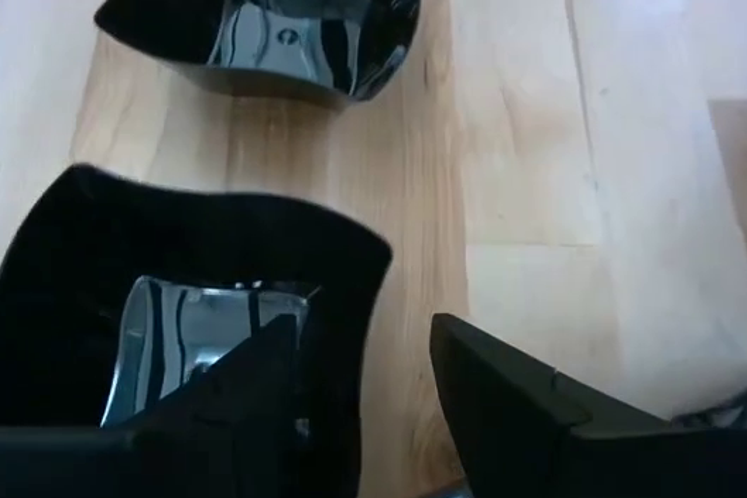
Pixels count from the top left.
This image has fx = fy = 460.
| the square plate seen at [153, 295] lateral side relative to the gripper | left |
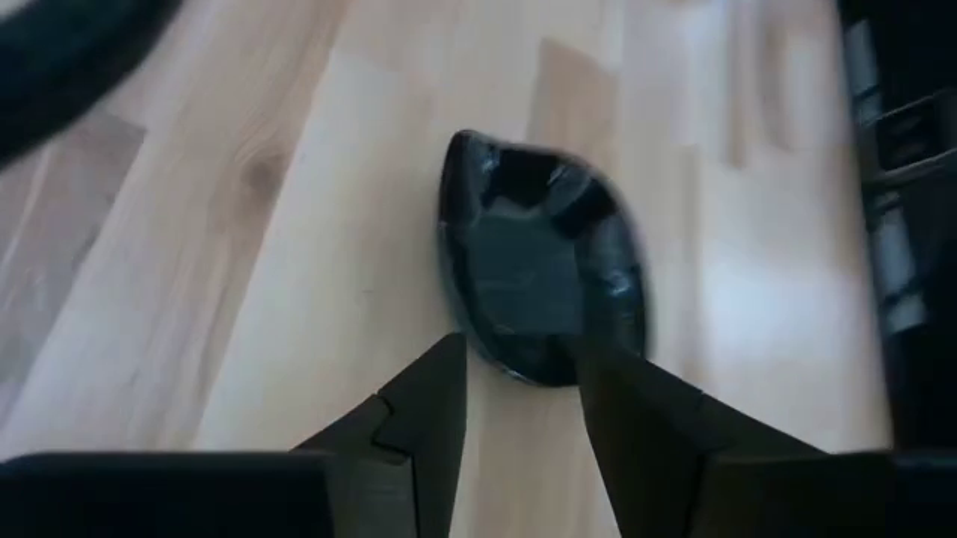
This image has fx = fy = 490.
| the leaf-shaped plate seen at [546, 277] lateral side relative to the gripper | right |
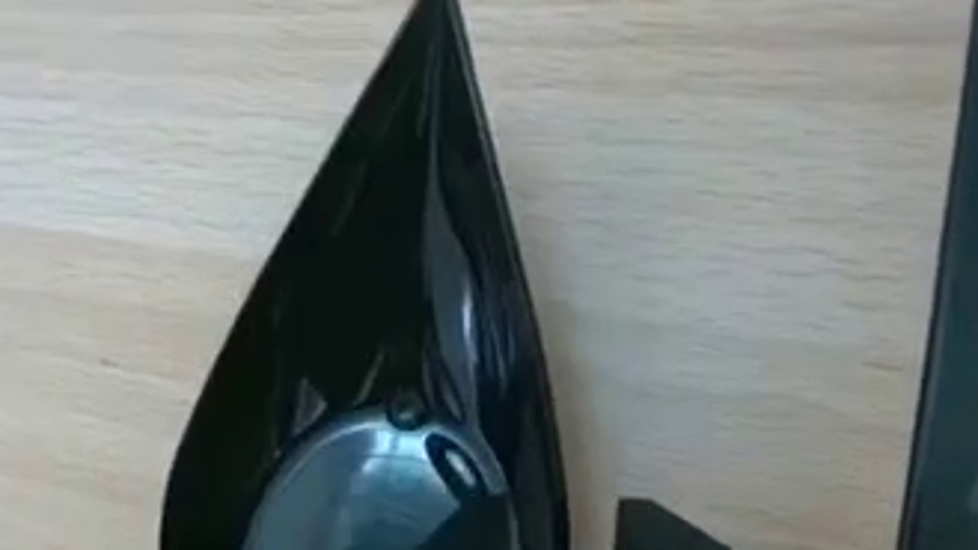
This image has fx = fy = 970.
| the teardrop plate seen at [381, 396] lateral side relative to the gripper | left |
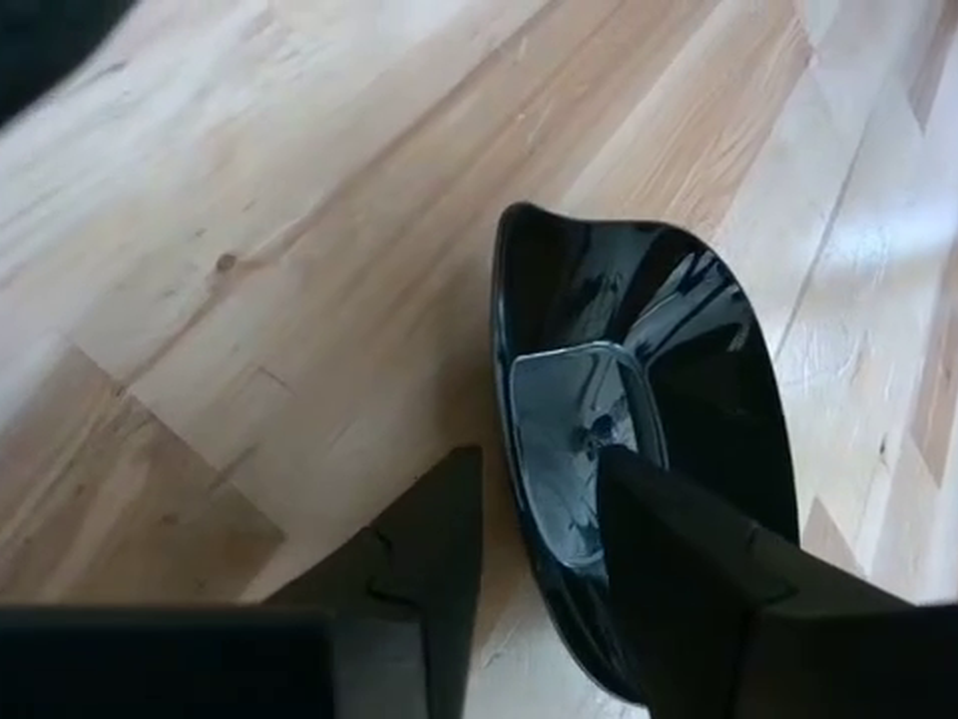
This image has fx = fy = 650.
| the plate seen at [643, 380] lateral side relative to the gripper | right |
